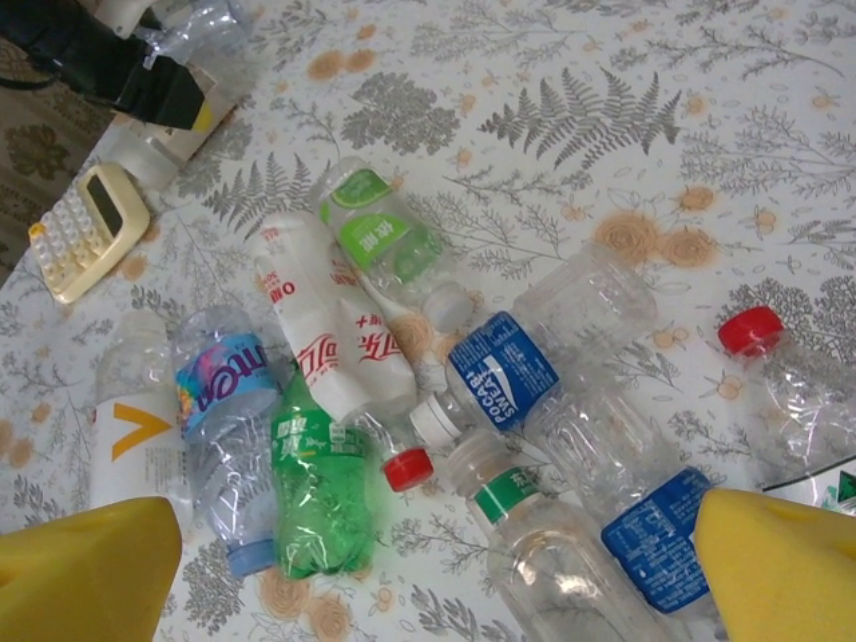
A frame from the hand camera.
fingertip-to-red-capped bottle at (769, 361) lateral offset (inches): right by 7.7
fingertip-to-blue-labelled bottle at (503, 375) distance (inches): 8.3
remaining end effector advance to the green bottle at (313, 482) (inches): 7.2
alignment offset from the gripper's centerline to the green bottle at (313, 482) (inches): left by 2.9 / down by 6.2
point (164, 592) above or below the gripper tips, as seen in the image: below
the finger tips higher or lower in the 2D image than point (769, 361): lower
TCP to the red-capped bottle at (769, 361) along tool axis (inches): 7.5
